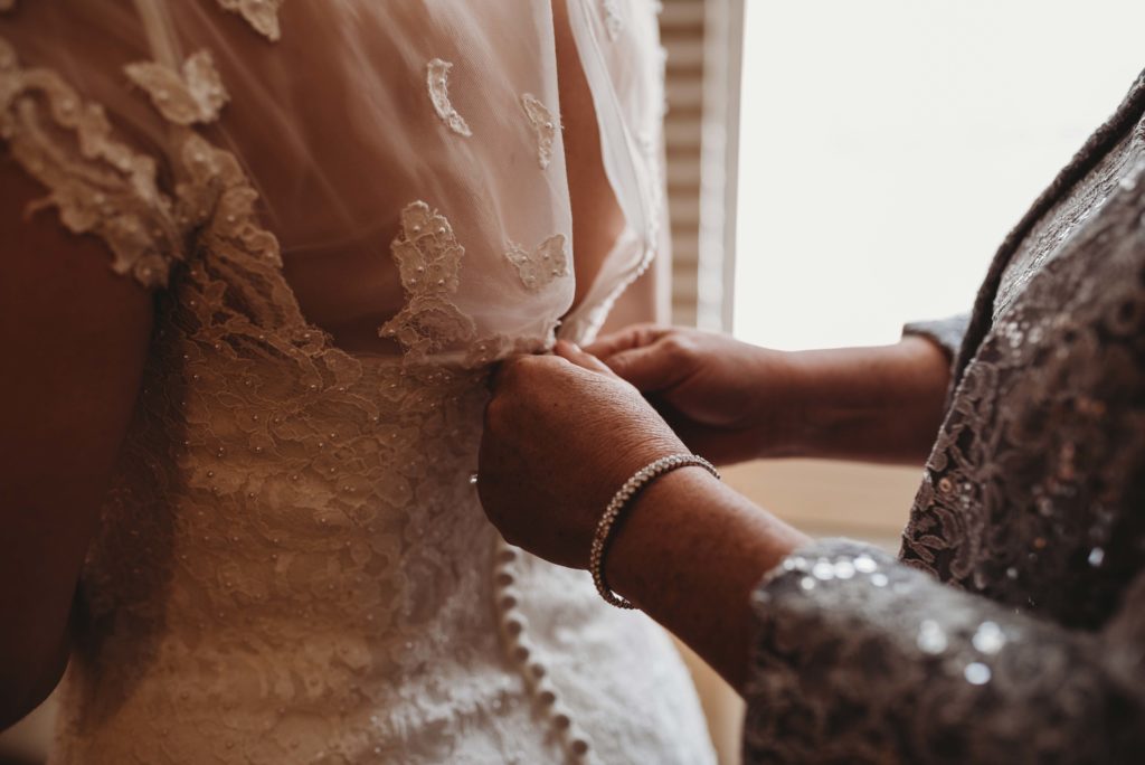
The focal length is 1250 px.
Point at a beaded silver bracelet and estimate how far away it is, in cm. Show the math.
Position in the image: (620, 507)
Endpoints: (592, 579), (671, 455)
Size in the image = √((671 − 592)² + (579 − 455)²) = 147 px
Actual size ≈ 5.3 cm
Distance = focal length × actual size ÷ size in the image = 1250 × 5.3 ÷ 147 = 45.1 cm
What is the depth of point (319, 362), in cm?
45.7
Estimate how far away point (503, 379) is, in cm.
49.4
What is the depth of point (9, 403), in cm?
39.3
